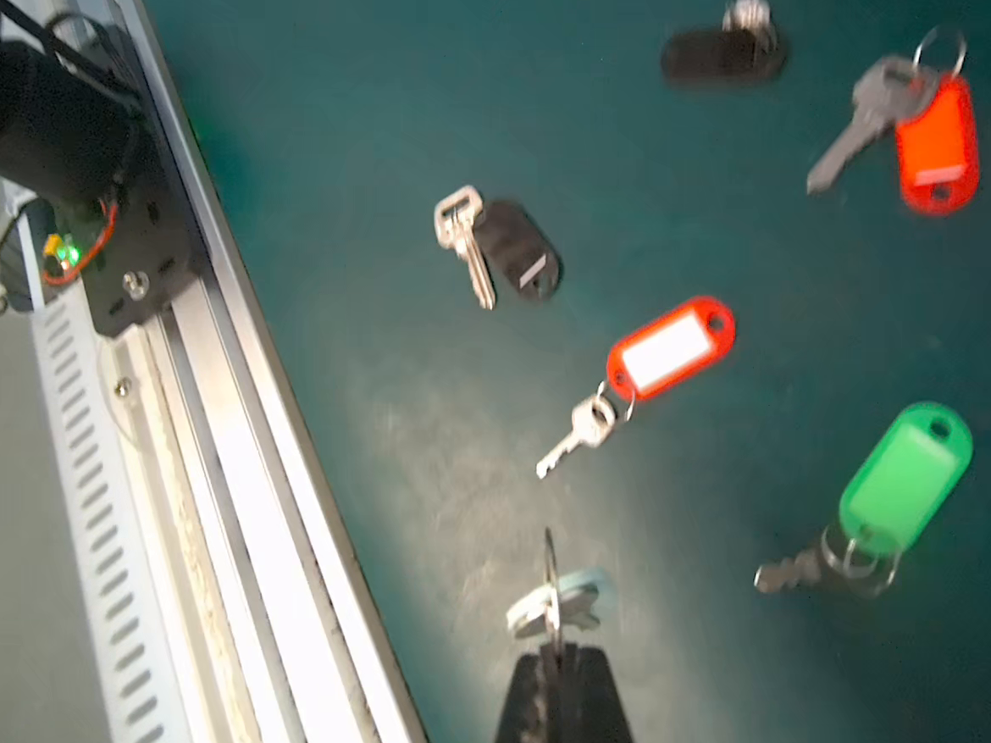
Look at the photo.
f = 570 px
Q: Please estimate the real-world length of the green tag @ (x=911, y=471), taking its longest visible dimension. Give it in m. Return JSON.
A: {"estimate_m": 0.049}
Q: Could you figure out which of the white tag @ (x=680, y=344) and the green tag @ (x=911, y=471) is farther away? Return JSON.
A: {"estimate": "white tag"}
